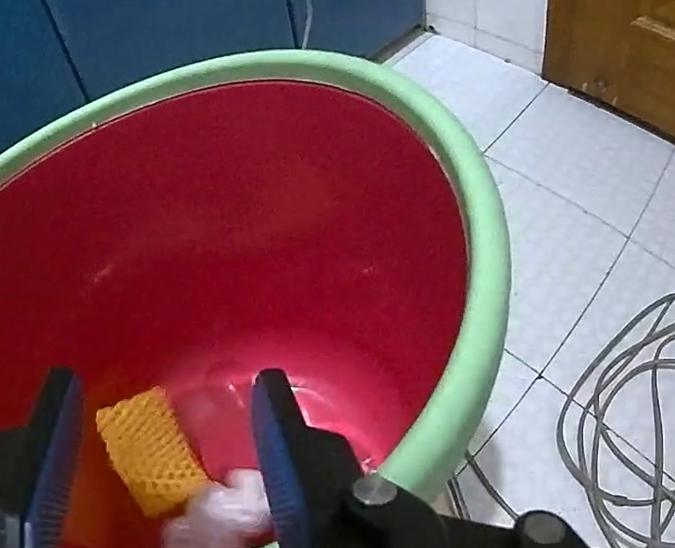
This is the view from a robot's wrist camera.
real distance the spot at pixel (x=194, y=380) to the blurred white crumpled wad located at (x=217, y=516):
10.1 cm
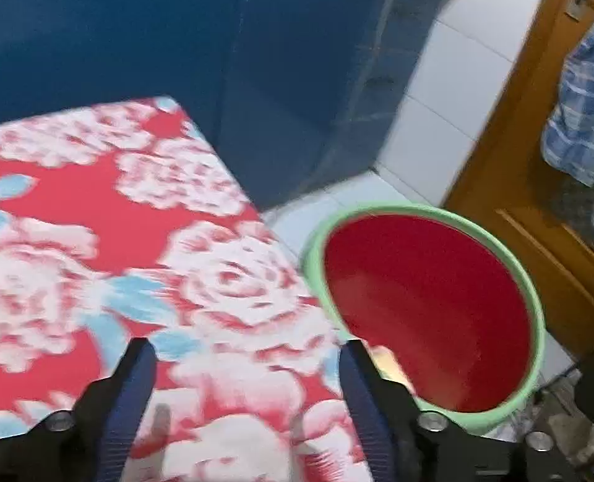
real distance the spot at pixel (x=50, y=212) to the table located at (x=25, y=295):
7.6 cm
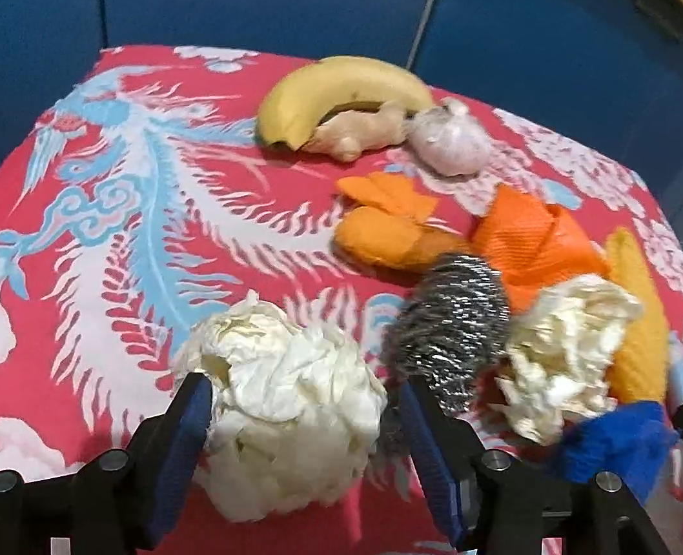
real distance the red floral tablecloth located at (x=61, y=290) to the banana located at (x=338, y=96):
19.6 cm
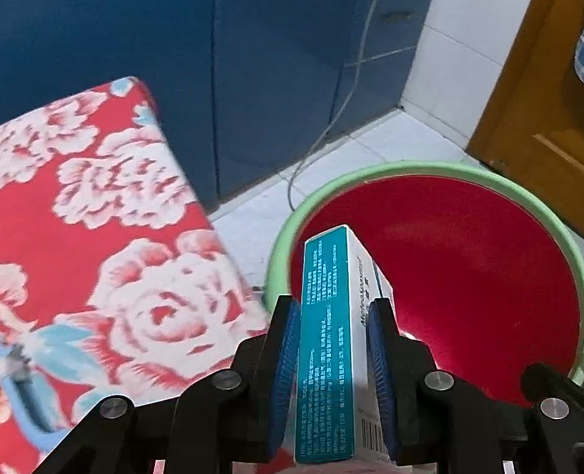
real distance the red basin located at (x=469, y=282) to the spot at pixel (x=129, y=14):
56.9 cm
